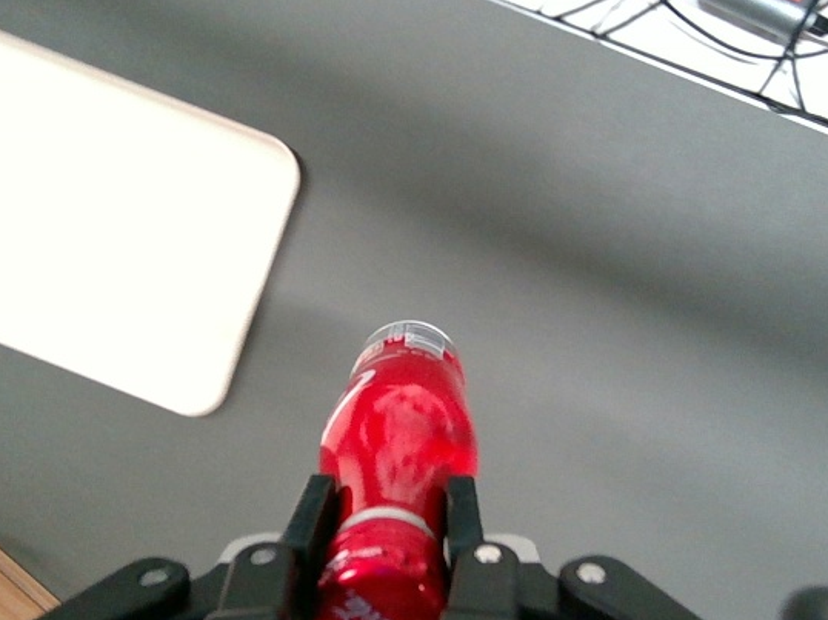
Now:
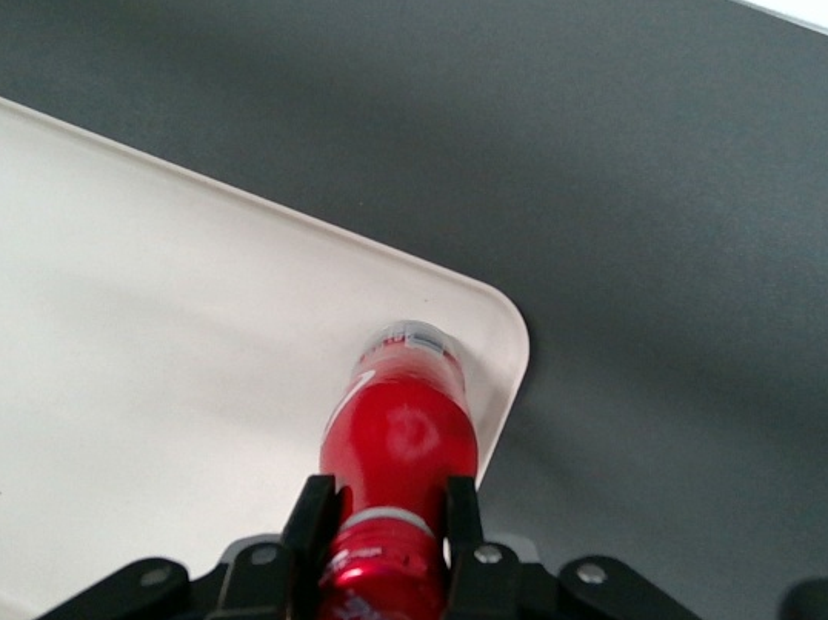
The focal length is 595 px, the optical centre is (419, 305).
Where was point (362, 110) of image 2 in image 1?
[206, 49]
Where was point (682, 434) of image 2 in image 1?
[390, 235]
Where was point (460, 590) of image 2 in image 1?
on the gripper
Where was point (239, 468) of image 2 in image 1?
[141, 259]
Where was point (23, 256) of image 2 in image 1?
[9, 137]
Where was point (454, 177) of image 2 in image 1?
[259, 88]
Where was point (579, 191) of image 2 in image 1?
[330, 96]
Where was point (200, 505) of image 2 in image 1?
[119, 281]
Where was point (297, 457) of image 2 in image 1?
[174, 252]
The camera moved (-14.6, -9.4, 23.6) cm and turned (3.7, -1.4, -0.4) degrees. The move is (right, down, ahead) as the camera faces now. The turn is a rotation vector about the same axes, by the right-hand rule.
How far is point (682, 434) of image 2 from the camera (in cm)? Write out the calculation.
In image 1: (390, 235)
Lens distortion: small
Corrected for the turn = (390, 235) rotated by (-3.7, 1.4, 0.4) degrees = (405, 274)
Disparity in x = 405 - 682 = -277 px
Pixels from centre = 405 - 419 = -14 px
Depth = (focal length · move right - pixels from centre · move ahead) / disparity = (595 · (-14.6) - (-14) · 23.6) / (-277) = (-8687 - (-330.4)) / (-277) = -8356.6 / (-277) = 30.2 cm
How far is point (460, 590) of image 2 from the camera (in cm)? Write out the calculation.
In image 1: it moves with the camera, so can't triangulate
Depth by eye ≈ 9.6 cm
